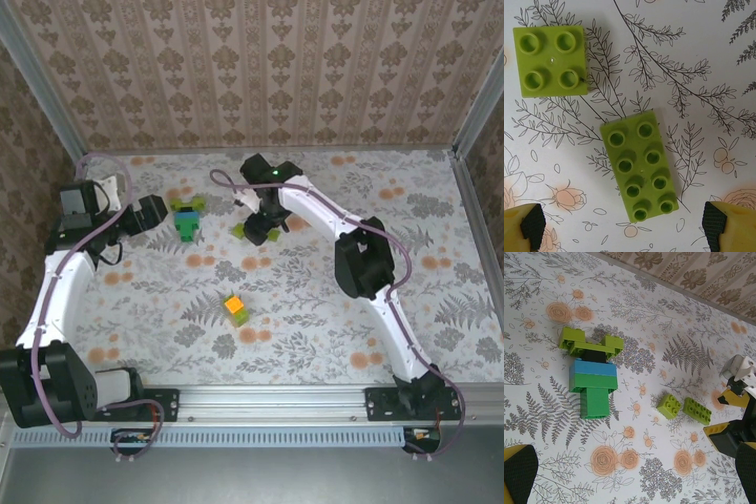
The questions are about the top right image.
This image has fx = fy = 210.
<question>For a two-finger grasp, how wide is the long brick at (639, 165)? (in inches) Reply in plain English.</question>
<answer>The real-world width of the long brick at (639, 165) is close to 1.2in.</answer>
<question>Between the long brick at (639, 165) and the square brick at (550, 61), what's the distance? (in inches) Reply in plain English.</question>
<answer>A string stretched from the long brick at (639, 165) to the square brick at (550, 61) would measure 2.8in.</answer>
